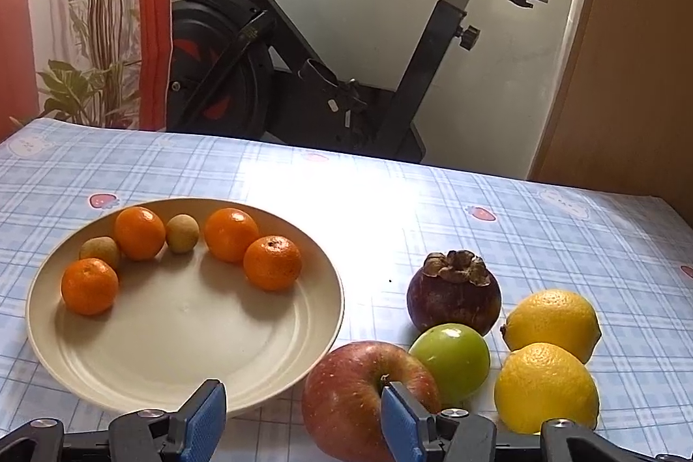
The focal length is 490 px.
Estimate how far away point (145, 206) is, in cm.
34.9
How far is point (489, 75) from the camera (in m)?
1.131
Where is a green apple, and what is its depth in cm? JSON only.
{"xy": [450, 350], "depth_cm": 25.3}
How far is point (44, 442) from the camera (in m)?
0.078
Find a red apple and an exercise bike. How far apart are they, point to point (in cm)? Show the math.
Red apple: at (345, 382), depth ≈ 21.1 cm
Exercise bike: at (225, 83), depth ≈ 116.0 cm
Gap across the image ≈ 57.7 cm
Depth gap = 116.0 - 21.1 = 94.9 cm
Total distance = sqrt(gap across the image^2 + depth gap^2) = sqrt(57.7^2 + 94.9^2) = 111.1 cm
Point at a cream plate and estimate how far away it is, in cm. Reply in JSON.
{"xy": [186, 321], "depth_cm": 29.8}
